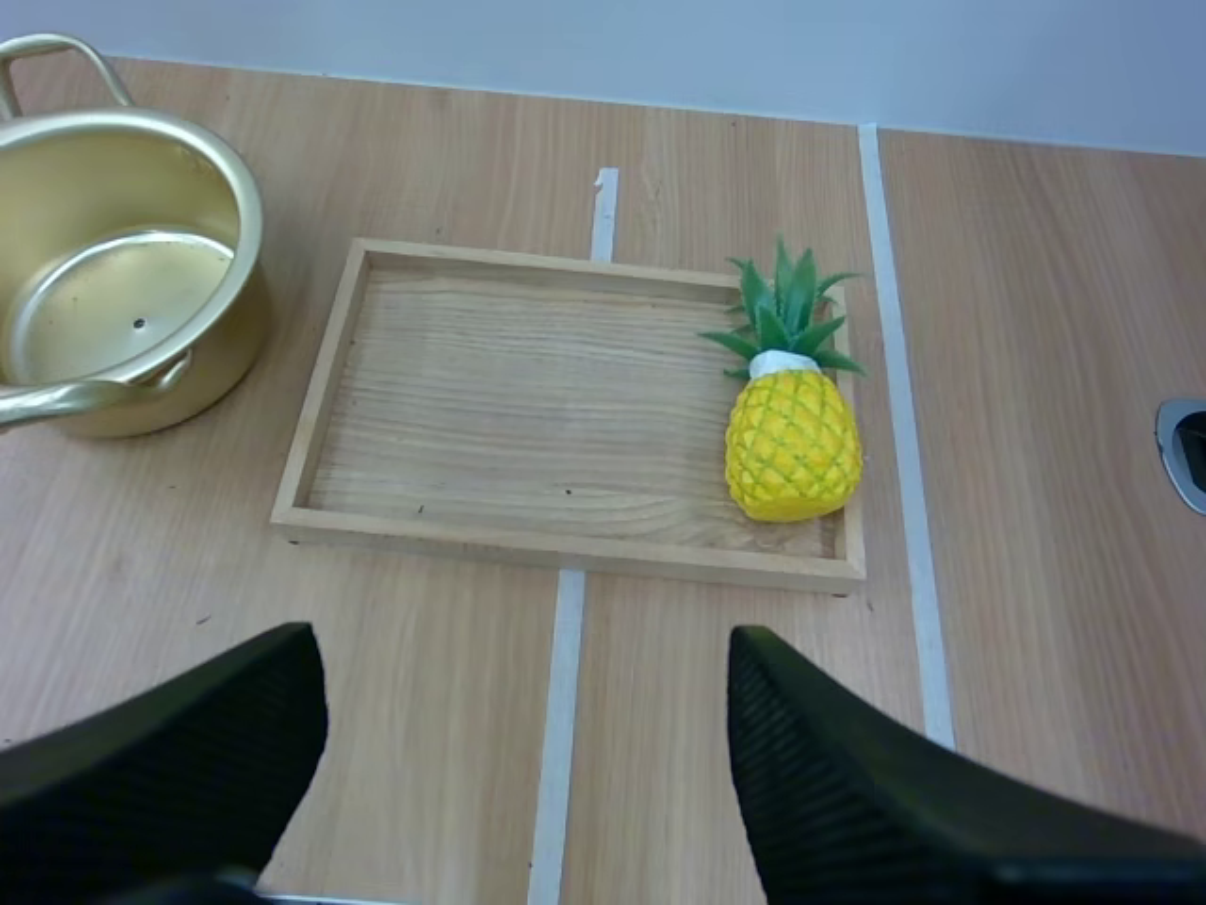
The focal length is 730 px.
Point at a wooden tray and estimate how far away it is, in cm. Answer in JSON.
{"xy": [509, 406], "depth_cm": 36.2}
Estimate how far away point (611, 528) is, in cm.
33.8
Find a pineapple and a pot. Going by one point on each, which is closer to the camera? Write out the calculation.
Pineapple: pixel (794, 453), depth ≈ 29.6 cm
Pot: pixel (132, 217), depth ≈ 38.3 cm
Comparison: 29.6 < 38.3
Closer: pineapple
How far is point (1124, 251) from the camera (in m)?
0.44
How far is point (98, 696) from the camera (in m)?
0.30
